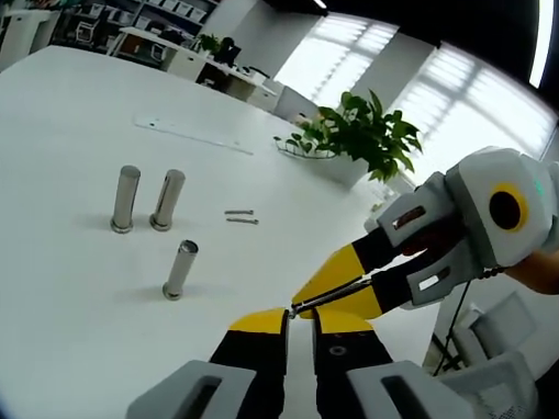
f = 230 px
Pixel (278, 70) sits deeper in the scene than pixel (315, 151), by 323.4 cm.
The extra depth of pixel (423, 85) over pixel (428, 213) is 199.6 cm.
The camera sees pixel (324, 21) at a depth of 344.5 cm.
Pixel (451, 360) appears at a camera distance of 118.7 cm.
The depth at pixel (261, 123) is 91.4 cm.
Measured in 3D, the distance from pixel (278, 70) to pixel (428, 213) is 483.8 cm.
